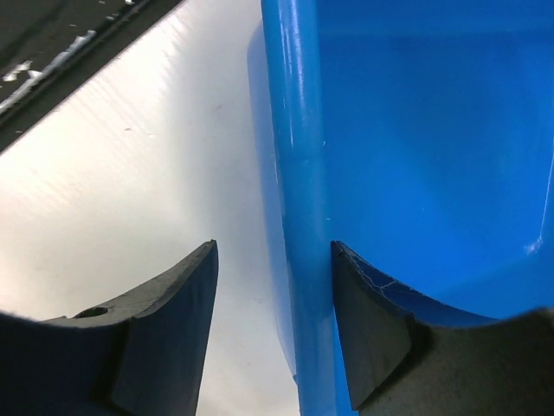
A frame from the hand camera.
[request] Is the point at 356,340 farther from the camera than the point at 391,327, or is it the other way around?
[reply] the point at 356,340
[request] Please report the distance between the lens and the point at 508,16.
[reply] 0.289 meters
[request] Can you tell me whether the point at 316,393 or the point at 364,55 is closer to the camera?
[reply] the point at 316,393
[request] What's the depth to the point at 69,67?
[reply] 0.186 meters
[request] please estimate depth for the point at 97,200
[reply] 0.208 meters
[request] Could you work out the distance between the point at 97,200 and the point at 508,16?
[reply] 0.359 meters
